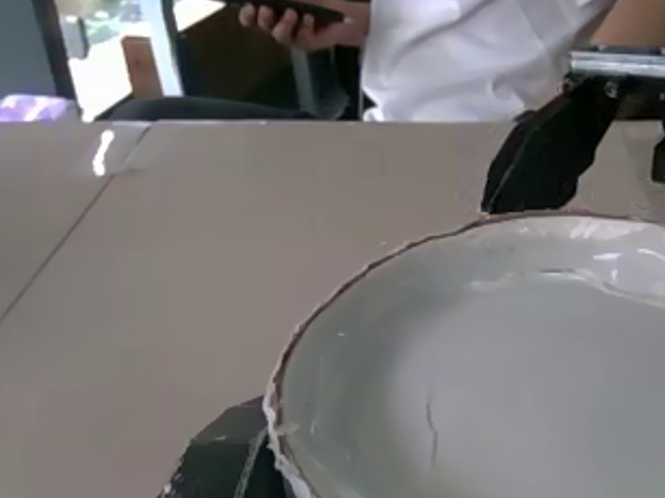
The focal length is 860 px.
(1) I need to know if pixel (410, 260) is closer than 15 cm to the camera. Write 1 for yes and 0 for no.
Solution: 1
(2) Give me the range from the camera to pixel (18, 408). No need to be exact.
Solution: around 37 cm
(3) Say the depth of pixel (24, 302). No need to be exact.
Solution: around 45 cm
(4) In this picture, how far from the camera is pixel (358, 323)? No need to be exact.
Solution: around 9 cm
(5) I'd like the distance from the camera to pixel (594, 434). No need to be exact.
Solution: around 8 cm
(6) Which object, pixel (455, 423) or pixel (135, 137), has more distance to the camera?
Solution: pixel (135, 137)
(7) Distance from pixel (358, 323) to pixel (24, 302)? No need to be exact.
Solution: around 39 cm
